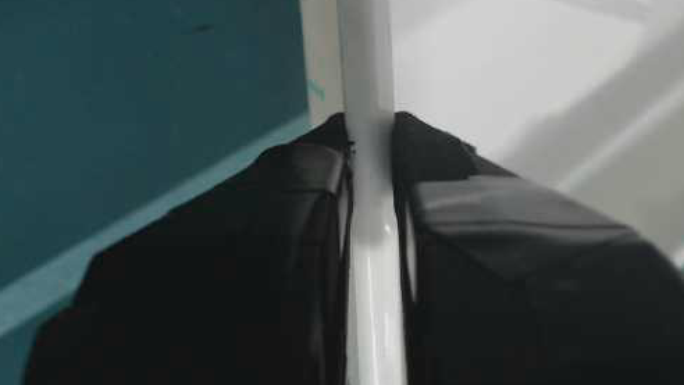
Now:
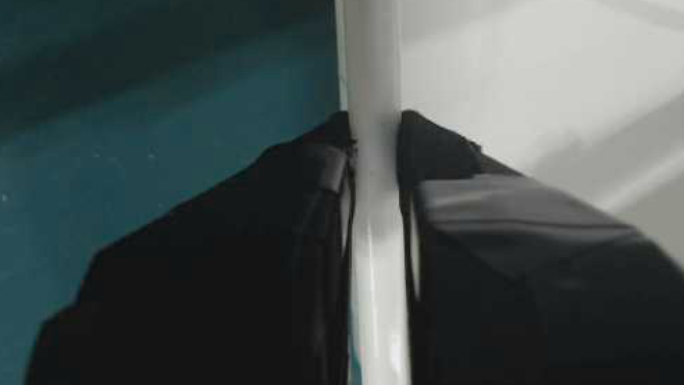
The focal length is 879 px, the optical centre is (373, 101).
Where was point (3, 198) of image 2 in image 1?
out of view
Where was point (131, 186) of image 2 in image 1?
out of view
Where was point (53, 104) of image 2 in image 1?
out of view
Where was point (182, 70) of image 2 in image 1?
out of view
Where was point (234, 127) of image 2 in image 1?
out of view
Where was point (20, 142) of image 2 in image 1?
out of view
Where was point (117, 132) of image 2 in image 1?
out of view
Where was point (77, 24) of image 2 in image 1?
out of view
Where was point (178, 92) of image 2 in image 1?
out of view
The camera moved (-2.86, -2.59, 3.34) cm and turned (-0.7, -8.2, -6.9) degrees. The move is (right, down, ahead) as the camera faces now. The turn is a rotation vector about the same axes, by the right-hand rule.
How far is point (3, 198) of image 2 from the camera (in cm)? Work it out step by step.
In image 1: out of view, so can't triangulate
Depth by eye: about 15.9 cm
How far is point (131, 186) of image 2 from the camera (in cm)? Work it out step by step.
In image 1: out of view, so can't triangulate
Depth by eye: about 17.4 cm
